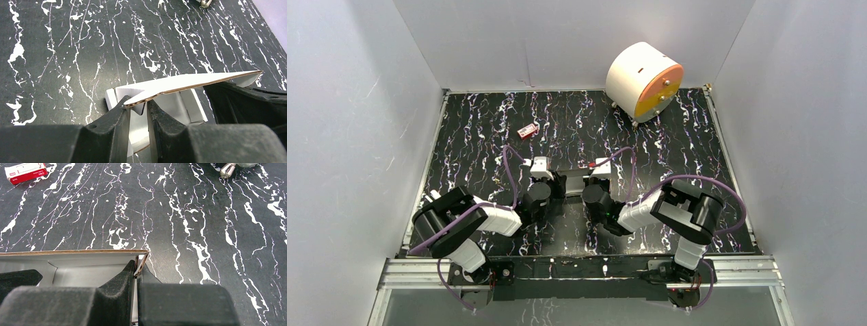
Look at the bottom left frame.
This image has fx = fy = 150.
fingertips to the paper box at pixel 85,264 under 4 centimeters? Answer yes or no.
no
